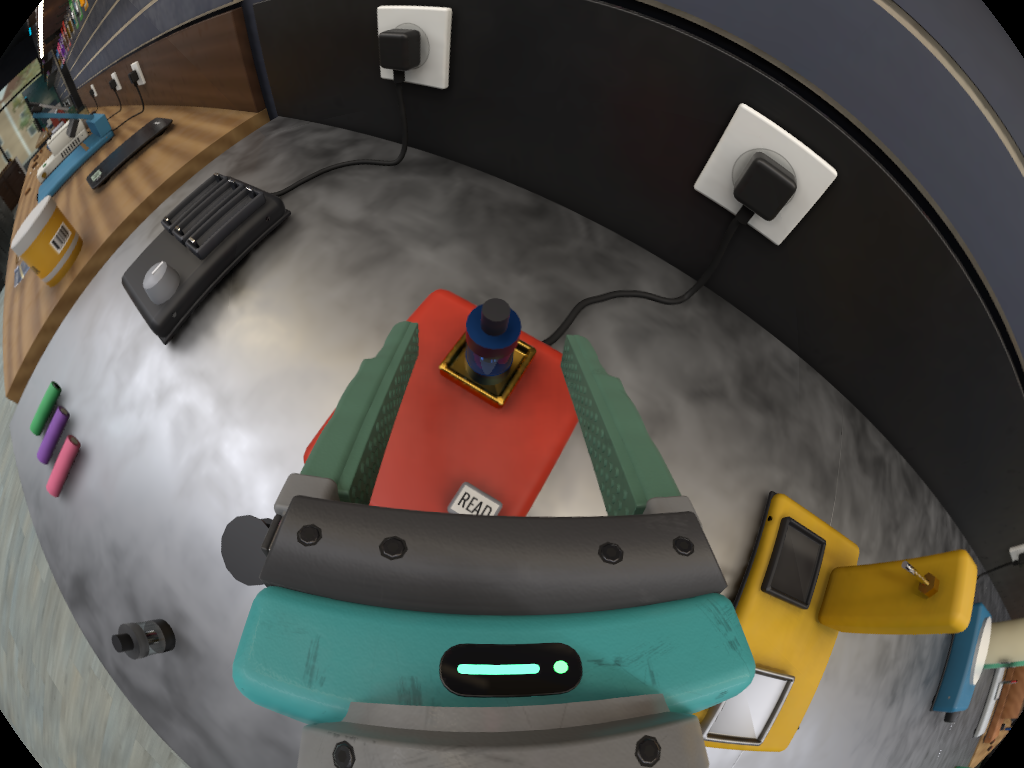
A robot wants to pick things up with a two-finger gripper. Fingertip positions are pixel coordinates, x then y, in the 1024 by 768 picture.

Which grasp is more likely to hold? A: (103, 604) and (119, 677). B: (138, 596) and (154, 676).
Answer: B

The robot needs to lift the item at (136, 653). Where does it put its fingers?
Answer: [[129, 620], [165, 654]]

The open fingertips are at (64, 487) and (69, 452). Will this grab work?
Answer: No

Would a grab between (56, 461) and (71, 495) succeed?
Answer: Yes

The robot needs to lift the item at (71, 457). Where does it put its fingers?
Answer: [[54, 503], [82, 431]]

